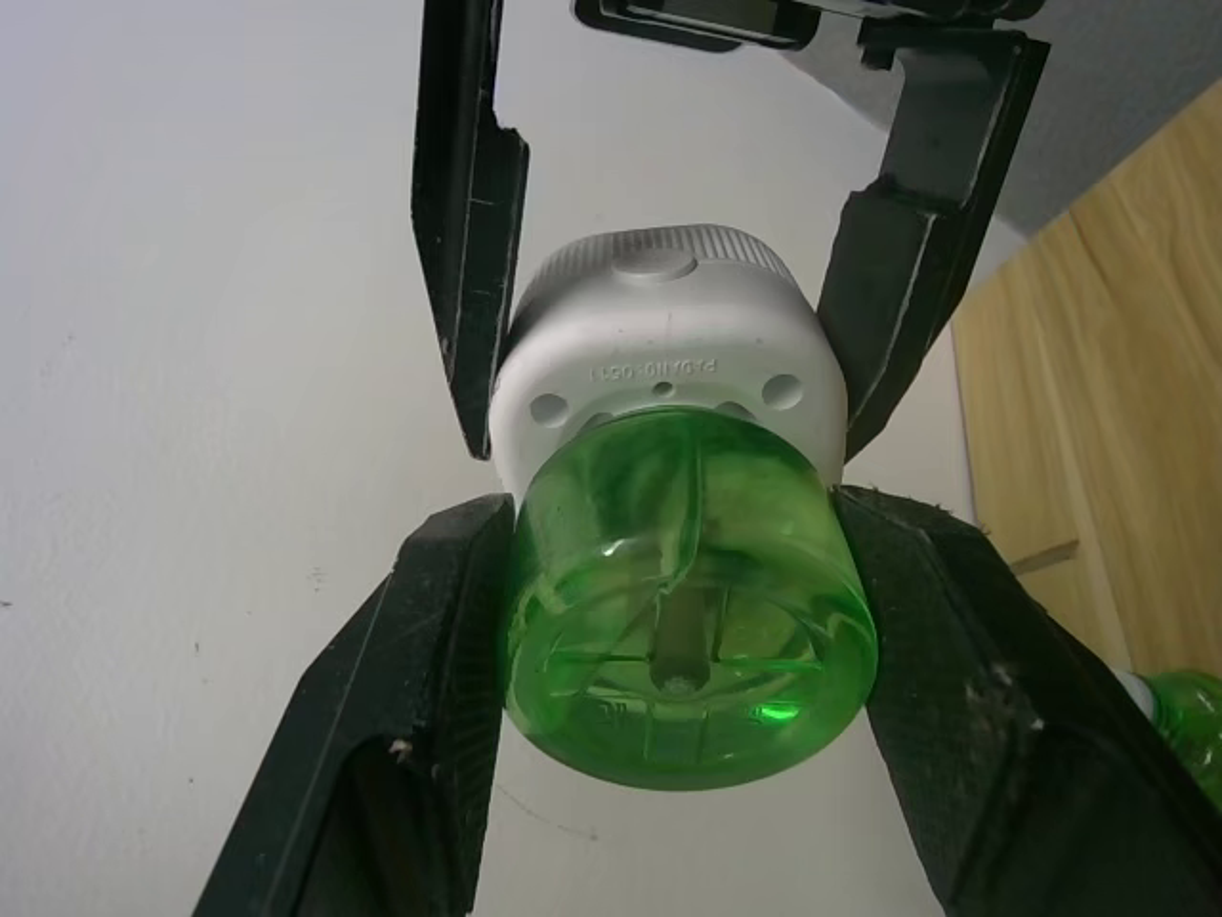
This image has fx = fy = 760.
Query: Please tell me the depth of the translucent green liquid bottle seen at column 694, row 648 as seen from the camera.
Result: Approximately 8.0 cm.
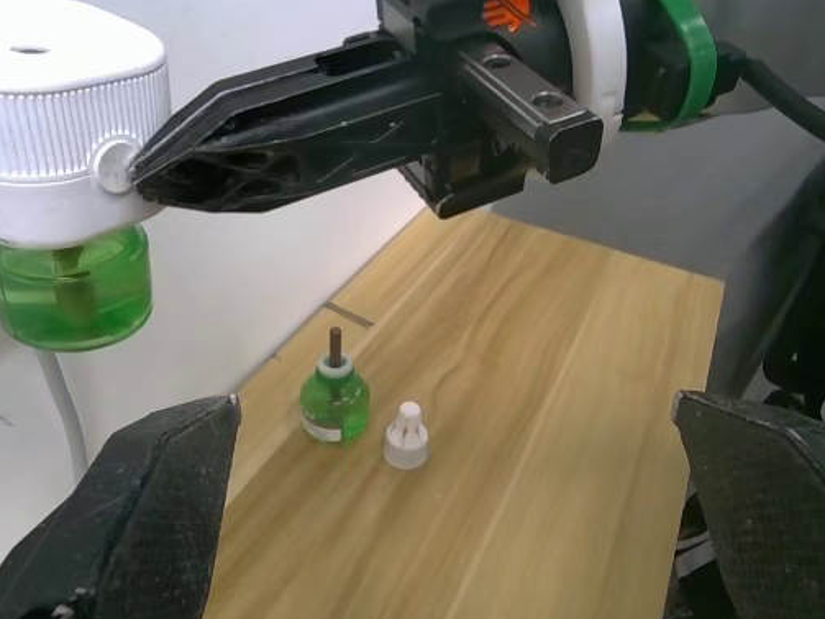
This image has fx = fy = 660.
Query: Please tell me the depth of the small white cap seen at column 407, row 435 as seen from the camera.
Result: Approximately 39.7 cm.
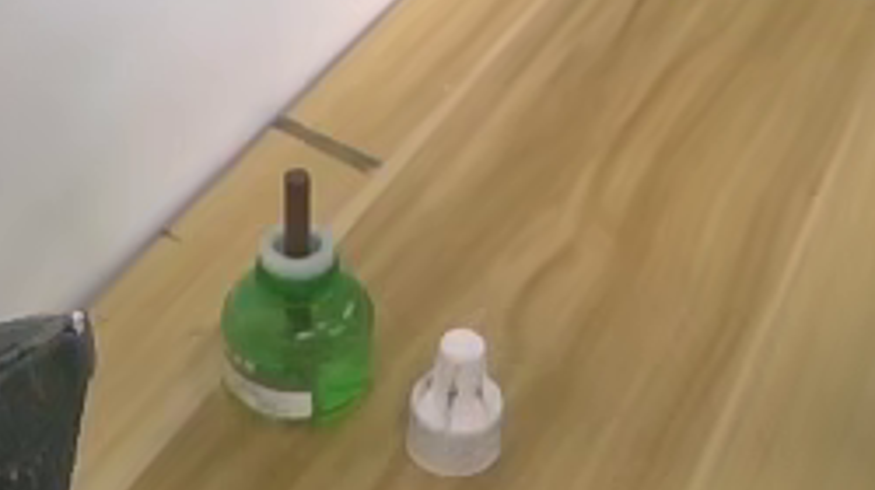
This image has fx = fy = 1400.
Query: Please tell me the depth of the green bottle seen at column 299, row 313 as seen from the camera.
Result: Approximately 39.2 cm.
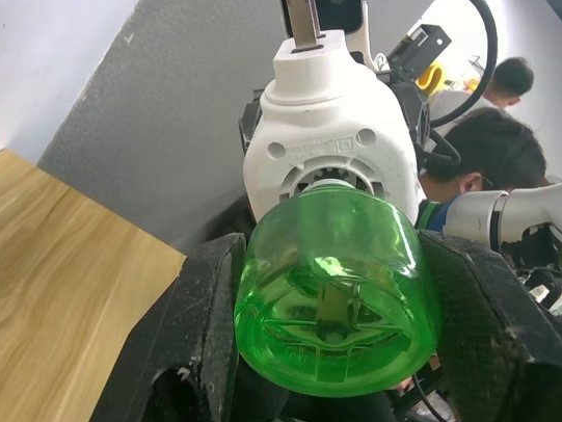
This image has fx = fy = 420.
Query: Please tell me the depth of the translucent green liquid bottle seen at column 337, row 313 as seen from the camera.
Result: Approximately 8.5 cm.
